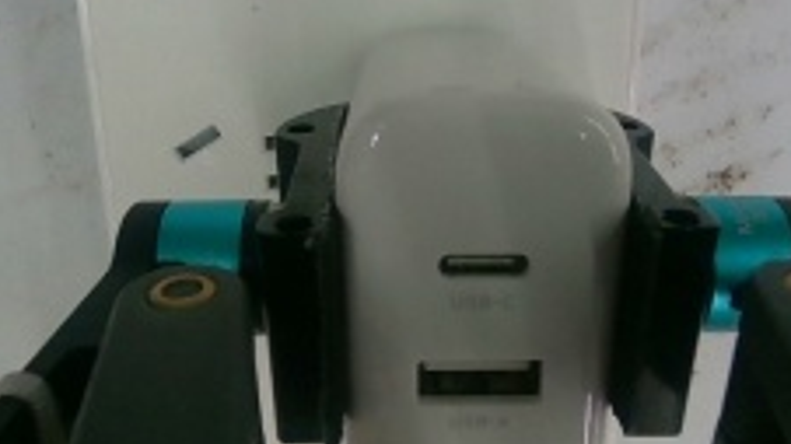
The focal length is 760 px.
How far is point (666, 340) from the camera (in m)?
0.09
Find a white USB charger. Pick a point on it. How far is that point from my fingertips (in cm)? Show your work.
Where the fingertips would meet: at (454, 271), depth ≈ 11.2 cm
White USB charger: at (477, 316), depth ≈ 9.0 cm
Ahead = object depth - fingertip depth = 9.0 - 11.2 = -2.2 cm
Right of the fingertips ≈ 0.1 cm
Down from the fingertips ≈ 0.4 cm
Straight-line distance = √(ahead² + right² + down²) = √((-2.2)² + 0.1² + 0.4²) = 2.2 cm
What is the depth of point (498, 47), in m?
0.10
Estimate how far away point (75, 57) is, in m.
0.14
